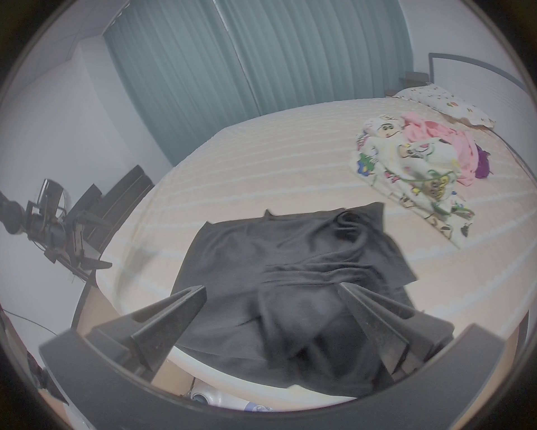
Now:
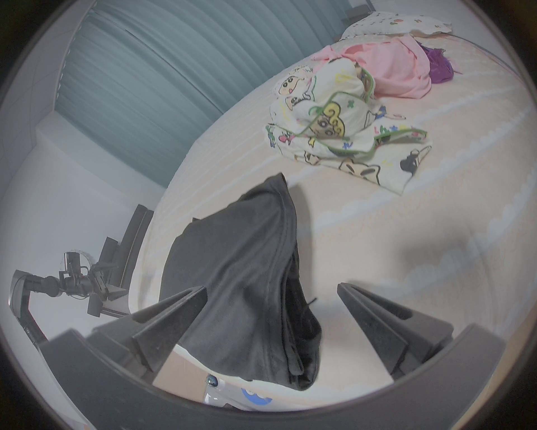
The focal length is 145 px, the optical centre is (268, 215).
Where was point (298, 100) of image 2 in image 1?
[415, 155]
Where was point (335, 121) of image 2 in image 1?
[442, 187]
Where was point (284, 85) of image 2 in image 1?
[384, 128]
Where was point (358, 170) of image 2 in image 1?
[440, 225]
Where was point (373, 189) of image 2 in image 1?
[445, 241]
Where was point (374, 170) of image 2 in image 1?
[449, 228]
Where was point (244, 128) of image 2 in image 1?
[307, 139]
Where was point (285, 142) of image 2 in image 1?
[388, 179]
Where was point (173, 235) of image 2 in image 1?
[199, 215]
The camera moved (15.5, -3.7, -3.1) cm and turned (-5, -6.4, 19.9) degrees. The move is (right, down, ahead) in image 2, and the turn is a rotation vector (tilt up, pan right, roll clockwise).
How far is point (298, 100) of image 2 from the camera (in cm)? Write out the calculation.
In image 1: (415, 155)
Lens distortion: too large to triangulate
Depth by eye ≈ 14.5 cm
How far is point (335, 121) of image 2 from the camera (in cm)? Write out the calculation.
In image 1: (442, 187)
Lens distortion: too large to triangulate
Depth by eye ≈ 11.6 cm
